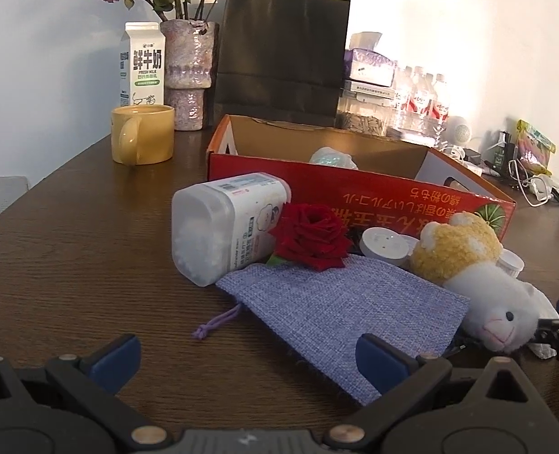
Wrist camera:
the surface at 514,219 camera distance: 496 mm
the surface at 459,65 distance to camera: 739 mm
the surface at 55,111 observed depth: 698 mm
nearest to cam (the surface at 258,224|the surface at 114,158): the surface at 258,224
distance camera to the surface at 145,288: 216 mm
